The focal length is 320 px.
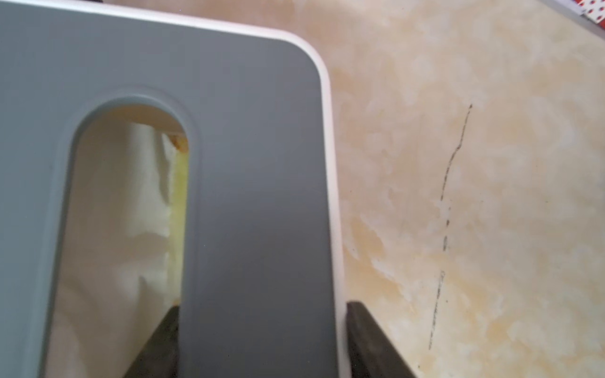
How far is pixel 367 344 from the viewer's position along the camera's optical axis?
0.272 feet

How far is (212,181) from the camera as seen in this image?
0.292 ft

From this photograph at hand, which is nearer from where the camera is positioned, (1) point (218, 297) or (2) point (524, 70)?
(1) point (218, 297)

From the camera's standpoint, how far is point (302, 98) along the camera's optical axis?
0.104 metres

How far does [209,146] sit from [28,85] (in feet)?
0.177

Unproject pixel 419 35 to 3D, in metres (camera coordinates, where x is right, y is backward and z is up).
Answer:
(0.077, -0.215, 0.097)

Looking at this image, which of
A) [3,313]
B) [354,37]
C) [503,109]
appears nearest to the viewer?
[3,313]

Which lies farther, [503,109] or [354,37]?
[503,109]

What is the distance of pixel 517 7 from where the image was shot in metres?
0.241

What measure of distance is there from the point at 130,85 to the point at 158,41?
16mm

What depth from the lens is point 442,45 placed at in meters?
0.220

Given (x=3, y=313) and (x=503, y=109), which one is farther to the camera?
(x=503, y=109)

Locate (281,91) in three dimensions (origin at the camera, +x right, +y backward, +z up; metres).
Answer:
(-0.007, -0.102, 0.030)

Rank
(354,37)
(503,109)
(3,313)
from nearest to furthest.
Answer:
(3,313) → (354,37) → (503,109)

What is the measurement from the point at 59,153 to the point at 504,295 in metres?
0.247

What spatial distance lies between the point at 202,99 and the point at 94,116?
3.2cm

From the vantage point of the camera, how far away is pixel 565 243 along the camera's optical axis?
23.9 cm

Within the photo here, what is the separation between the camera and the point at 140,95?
8.7 cm

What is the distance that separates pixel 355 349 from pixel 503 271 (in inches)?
7.00

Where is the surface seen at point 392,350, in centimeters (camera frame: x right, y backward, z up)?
(2.0, -8.3, -3.5)

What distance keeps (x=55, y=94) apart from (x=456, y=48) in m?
0.235

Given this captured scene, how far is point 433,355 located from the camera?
0.206 m

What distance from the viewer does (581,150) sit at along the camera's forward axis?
0.814ft
